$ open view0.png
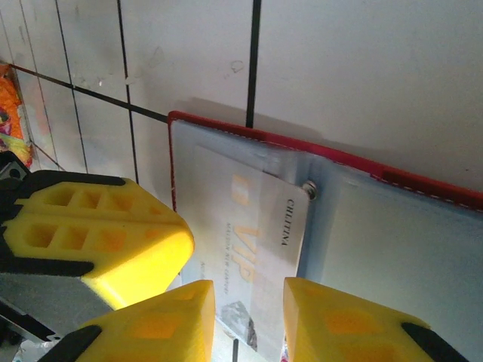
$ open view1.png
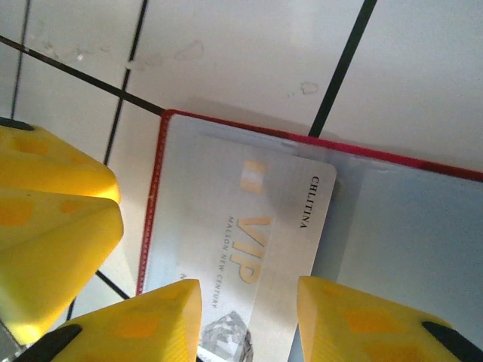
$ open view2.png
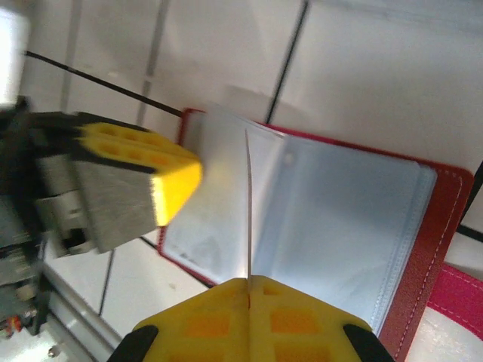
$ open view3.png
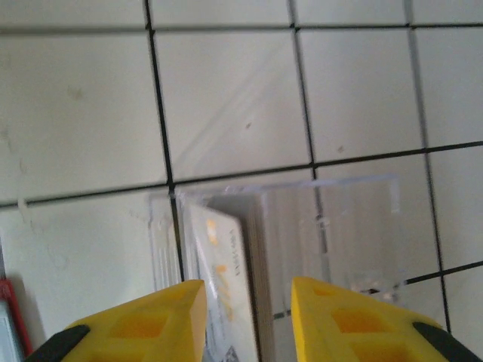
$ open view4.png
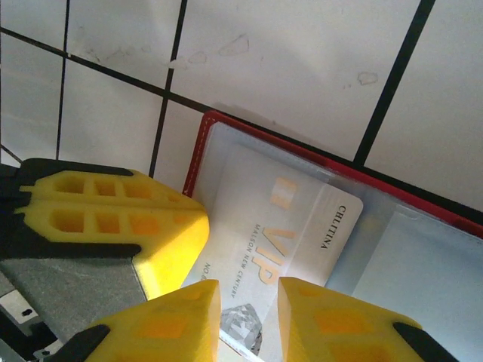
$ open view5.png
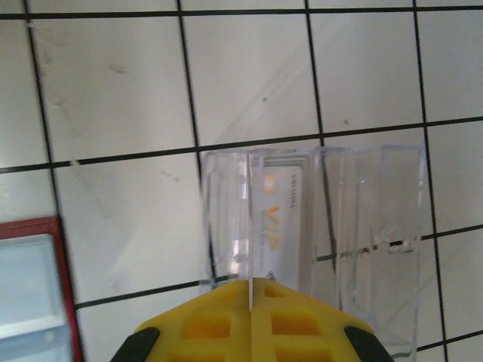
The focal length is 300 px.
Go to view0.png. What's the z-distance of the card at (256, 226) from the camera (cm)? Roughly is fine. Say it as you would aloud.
eleven centimetres
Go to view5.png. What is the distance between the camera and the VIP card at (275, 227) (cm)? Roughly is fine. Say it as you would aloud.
twenty-three centimetres
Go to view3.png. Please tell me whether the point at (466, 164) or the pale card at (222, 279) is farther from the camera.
the point at (466, 164)
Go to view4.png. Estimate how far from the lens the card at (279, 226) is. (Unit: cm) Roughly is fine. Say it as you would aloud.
eleven centimetres
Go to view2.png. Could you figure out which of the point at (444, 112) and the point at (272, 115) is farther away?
the point at (272, 115)
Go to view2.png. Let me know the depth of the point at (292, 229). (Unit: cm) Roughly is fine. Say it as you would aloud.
fifteen centimetres
